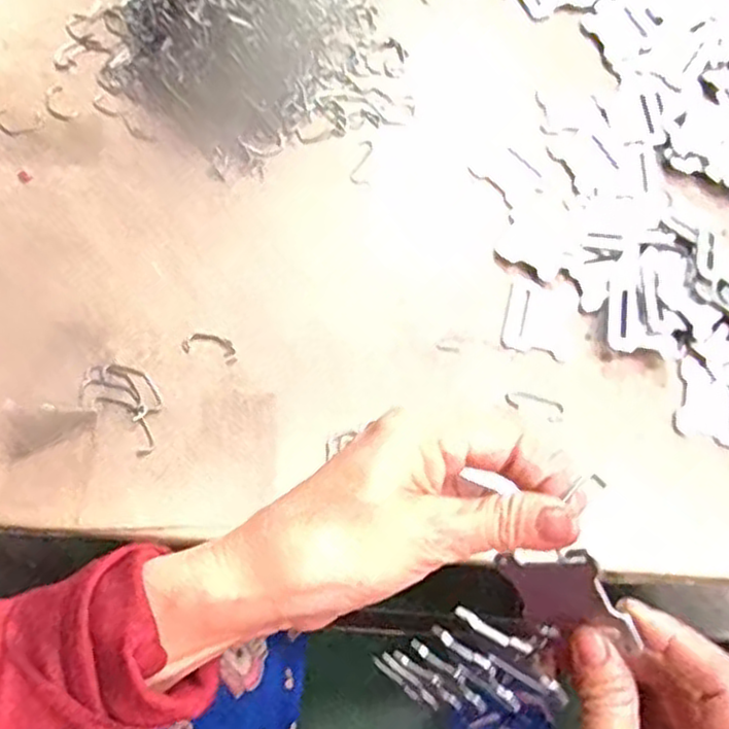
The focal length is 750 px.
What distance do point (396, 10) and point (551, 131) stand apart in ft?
0.549

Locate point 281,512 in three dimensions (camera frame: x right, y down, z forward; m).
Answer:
(-0.028, 0.050, 0.255)

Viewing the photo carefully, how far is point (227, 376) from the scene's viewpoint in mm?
468

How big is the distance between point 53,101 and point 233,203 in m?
0.161

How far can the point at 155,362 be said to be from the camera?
18.53 inches

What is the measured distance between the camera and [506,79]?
1.912ft

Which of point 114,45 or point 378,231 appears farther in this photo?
point 114,45

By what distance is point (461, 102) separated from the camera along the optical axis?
572 millimetres

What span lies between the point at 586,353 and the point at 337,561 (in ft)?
0.970

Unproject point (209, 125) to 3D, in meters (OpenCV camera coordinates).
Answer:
(-0.112, -0.172, 0.539)

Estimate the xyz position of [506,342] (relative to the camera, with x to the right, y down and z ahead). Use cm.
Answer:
(9.2, -1.4, 48.8)

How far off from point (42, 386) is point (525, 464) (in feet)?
1.037

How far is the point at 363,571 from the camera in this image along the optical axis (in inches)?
9.64

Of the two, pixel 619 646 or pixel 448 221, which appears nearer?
pixel 619 646

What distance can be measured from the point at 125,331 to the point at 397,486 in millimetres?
284

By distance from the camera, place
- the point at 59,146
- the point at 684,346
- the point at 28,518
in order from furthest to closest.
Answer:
the point at 59,146 > the point at 684,346 > the point at 28,518

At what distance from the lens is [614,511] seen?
445mm

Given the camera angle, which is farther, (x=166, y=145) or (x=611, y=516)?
(x=166, y=145)

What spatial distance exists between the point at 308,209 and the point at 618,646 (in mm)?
356

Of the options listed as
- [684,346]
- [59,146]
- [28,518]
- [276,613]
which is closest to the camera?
[276,613]

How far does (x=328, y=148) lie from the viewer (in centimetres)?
54.7

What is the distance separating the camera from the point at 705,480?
1.500 feet

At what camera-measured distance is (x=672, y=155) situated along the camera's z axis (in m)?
0.547
